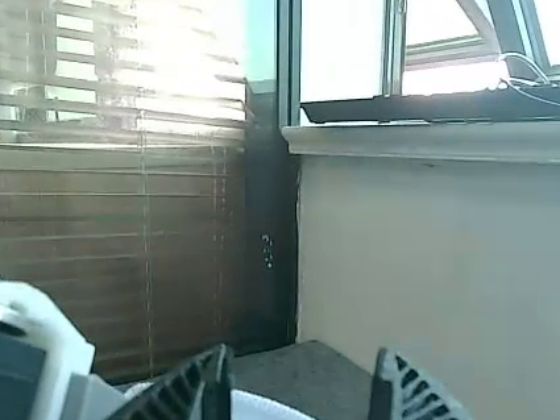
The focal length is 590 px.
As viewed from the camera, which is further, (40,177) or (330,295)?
(330,295)

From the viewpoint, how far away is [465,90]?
0.473 meters

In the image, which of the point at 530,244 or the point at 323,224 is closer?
the point at 530,244

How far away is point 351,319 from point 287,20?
0.369 meters

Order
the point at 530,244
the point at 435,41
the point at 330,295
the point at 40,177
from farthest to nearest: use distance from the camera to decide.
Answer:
the point at 435,41 → the point at 330,295 → the point at 40,177 → the point at 530,244

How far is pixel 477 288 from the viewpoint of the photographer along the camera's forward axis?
532 mm

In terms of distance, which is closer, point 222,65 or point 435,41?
point 222,65

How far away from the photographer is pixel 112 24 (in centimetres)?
65.9

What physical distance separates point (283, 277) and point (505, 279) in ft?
1.022

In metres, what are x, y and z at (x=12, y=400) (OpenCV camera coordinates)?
(-0.051, 0.036, 0.111)

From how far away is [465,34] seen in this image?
3.733ft

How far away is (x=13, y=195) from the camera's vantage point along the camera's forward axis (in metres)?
0.605

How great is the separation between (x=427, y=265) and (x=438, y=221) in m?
0.046

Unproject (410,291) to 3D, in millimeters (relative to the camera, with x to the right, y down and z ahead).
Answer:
(133, 83, 601)

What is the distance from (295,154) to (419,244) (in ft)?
0.720

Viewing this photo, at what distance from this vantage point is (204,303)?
717 mm

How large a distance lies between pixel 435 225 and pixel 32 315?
1.607 feet

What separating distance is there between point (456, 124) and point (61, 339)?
42.3 cm

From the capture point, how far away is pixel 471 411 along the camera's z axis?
0.548m

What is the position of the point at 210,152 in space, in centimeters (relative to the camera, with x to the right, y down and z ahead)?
(-8.4, -6.9, 72.0)

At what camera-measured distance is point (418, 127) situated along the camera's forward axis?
1.719ft

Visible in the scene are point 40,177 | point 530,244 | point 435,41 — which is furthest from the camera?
point 435,41

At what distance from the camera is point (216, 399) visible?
11.1cm
